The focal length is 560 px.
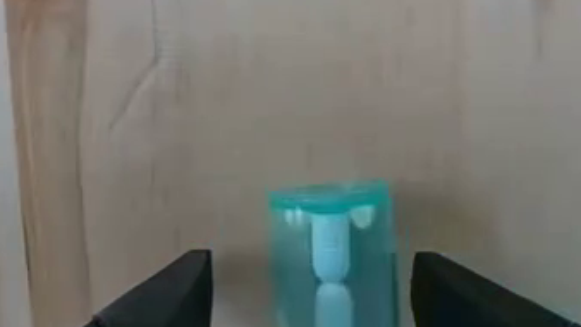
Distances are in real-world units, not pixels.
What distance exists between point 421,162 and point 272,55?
0.123 feet

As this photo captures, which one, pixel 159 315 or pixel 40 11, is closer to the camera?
pixel 159 315

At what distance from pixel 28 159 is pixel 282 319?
0.06 m

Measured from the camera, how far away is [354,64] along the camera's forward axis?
11.2 cm

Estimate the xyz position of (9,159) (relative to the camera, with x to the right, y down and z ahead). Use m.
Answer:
(-0.055, -0.001, 0.106)

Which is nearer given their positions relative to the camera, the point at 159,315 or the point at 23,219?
the point at 159,315

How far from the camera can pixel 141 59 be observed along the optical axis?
10.7 cm

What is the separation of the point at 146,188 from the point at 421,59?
6.1cm

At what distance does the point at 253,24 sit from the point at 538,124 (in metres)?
0.06

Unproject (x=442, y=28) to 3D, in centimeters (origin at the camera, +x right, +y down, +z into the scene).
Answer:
(3.0, -2.7, 11.4)

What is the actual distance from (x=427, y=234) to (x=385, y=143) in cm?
2.1

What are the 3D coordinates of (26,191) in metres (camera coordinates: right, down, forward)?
(-0.052, 0.006, 0.107)

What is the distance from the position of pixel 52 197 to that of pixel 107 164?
1.3 cm

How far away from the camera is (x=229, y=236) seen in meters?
0.11

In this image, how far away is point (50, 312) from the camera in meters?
0.11

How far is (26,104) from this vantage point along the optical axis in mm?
106

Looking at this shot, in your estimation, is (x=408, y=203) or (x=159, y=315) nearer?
(x=159, y=315)

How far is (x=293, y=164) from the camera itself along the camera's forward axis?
0.11m

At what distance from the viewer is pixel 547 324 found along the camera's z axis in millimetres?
76

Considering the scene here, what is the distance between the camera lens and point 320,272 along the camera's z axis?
107 millimetres

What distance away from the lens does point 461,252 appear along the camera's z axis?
0.12 metres
